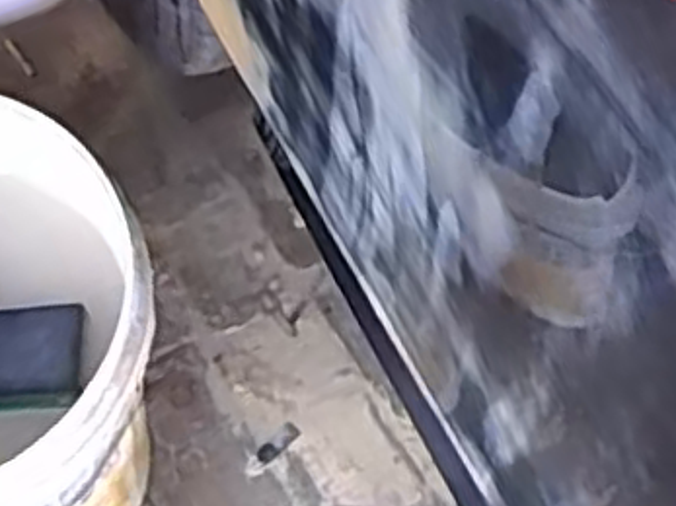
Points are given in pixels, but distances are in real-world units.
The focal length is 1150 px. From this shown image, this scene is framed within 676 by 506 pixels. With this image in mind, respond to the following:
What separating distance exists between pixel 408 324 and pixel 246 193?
22.20 inches

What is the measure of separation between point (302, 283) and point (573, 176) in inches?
29.83

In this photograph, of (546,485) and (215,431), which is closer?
(546,485)

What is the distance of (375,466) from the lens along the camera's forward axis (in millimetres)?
1039

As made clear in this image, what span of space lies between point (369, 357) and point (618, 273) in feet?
2.36

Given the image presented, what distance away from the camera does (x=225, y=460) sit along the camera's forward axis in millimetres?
1039

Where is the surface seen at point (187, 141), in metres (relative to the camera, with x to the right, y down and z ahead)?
(-0.158, -0.118, 1.202)

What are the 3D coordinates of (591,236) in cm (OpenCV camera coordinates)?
(8.3, -0.5, 38.2)

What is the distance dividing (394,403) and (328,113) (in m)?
0.51

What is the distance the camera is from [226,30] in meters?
0.71

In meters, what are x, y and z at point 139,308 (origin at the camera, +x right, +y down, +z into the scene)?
(-0.128, 0.036, 0.740)

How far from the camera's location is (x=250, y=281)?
1.12 m

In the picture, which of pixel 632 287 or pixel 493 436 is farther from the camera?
pixel 493 436

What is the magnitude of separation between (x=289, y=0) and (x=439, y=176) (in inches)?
5.60

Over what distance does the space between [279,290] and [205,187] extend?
14.5 cm

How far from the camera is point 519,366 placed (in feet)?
1.66

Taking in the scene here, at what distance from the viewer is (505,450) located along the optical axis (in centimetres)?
58.2

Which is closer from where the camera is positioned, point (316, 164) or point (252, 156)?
point (316, 164)

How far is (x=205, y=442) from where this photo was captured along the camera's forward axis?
1045 mm

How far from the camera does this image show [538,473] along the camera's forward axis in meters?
0.55

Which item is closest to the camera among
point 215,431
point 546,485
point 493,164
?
point 493,164

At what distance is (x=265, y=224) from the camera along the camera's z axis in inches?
45.37

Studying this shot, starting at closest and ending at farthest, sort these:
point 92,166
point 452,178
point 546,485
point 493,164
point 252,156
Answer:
point 493,164 < point 452,178 < point 546,485 < point 92,166 < point 252,156
